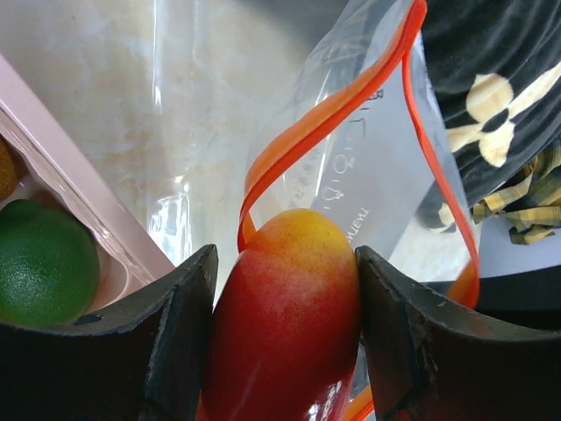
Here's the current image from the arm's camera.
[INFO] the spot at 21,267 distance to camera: 0.197 m
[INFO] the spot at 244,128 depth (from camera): 0.340 m
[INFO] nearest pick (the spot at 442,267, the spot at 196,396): the spot at 196,396
